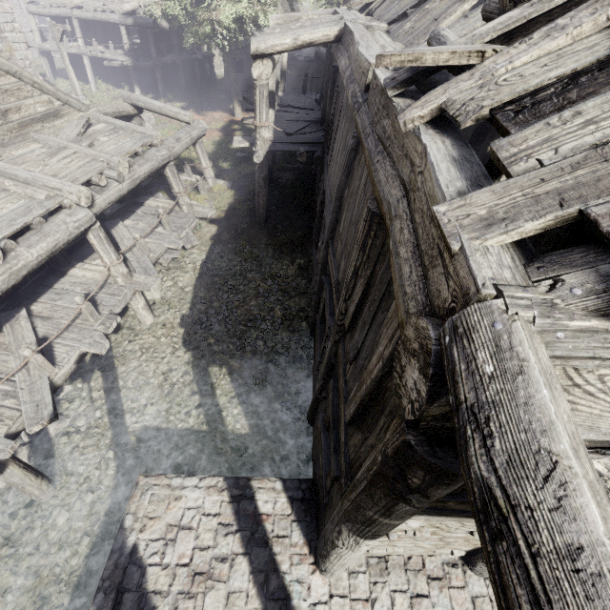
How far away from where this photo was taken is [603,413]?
127 centimetres

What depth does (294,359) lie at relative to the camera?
29.8 ft

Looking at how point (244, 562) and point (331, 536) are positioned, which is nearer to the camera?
point (331, 536)

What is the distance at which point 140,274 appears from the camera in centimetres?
877

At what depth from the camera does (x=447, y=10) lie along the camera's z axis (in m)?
5.84

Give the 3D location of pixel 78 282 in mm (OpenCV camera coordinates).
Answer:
(-6262, -620, 8438)

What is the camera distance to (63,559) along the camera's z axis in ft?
20.2

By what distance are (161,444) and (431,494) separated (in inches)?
292

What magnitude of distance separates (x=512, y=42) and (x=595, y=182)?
2.01m

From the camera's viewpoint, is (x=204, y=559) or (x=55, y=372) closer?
(x=204, y=559)

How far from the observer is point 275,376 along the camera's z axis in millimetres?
8727

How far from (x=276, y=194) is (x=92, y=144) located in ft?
20.8

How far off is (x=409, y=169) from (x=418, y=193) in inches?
15.7

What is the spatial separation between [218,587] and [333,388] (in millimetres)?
3713

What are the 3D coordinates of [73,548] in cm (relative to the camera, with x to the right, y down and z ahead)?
(-475, 500, 627)

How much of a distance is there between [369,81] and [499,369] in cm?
504

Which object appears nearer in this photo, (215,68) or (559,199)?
(559,199)

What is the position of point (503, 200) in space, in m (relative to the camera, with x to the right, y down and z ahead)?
(1.07, -0.56, 1.64)

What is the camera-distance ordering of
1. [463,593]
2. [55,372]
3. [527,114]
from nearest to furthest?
[527,114], [463,593], [55,372]

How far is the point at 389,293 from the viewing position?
2.84m

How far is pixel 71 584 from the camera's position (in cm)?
591

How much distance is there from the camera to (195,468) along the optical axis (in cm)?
723

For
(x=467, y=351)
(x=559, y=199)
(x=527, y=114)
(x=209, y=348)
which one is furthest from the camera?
(x=209, y=348)
